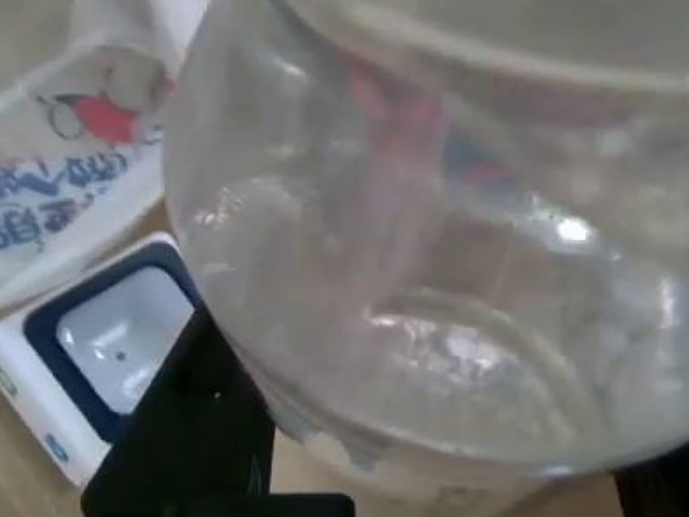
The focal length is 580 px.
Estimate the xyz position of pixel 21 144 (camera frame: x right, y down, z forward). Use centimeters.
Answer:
(-21.2, -7.6, 38.6)

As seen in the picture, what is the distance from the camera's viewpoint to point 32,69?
16.13 inches

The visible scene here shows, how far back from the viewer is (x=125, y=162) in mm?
407

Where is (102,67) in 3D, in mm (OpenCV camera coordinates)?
(-178, -142, 429)

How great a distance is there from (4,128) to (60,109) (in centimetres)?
3.9

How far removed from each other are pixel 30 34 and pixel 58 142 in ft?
0.293

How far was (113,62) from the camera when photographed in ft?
1.414

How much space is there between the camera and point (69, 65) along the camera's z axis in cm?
42.3

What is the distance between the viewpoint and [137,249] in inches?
13.22

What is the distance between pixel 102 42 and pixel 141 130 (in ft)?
0.260

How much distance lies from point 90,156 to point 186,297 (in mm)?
144

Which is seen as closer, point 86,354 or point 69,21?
point 86,354

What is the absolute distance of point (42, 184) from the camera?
0.380 meters

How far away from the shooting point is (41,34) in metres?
0.420

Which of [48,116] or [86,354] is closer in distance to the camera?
[86,354]

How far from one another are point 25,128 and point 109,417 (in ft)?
0.694

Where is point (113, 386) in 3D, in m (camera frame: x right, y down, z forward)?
(-0.123, 0.068, 0.312)

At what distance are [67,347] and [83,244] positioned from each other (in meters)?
0.055

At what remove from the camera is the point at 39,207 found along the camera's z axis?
37.4 centimetres

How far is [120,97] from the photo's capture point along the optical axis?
426 mm

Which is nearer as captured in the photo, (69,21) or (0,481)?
(0,481)
